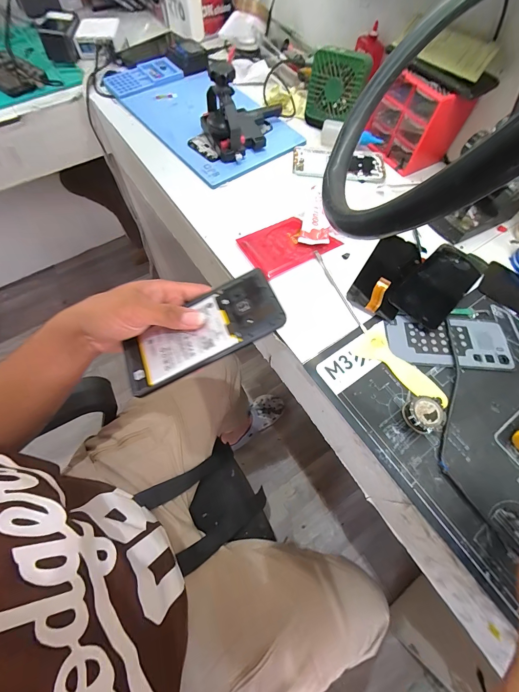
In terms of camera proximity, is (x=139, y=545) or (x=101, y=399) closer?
(x=139, y=545)

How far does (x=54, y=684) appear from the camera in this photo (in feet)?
0.547

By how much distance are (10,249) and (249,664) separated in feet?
4.657

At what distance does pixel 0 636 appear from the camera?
0.157 m

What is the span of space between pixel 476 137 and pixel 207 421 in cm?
62.5

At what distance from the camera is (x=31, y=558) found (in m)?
0.191

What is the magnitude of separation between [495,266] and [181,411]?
0.564 metres

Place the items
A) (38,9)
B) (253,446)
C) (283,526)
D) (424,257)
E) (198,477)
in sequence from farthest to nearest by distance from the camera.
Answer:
1. (253,446)
2. (283,526)
3. (38,9)
4. (198,477)
5. (424,257)

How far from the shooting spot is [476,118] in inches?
19.11

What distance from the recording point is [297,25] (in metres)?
0.736

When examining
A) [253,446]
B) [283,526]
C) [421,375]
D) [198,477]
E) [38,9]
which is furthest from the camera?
[253,446]

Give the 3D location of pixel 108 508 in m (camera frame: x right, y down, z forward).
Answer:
(-0.173, 0.188, 0.338)

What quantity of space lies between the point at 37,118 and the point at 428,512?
89.1cm

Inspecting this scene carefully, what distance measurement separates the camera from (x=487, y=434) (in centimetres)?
33.8

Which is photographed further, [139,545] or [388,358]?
[388,358]

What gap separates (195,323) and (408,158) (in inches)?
19.62

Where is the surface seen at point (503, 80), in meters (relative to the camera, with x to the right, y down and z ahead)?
(0.361, -0.393, 0.434)

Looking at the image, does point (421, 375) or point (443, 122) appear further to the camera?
point (443, 122)

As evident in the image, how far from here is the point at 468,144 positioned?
0.441 m

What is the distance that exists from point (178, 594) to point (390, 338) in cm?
39.1

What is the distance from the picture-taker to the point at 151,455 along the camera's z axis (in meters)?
0.488

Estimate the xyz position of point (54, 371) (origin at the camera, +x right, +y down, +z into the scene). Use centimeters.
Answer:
(-22.4, 2.8, 32.0)

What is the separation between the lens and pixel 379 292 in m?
0.372
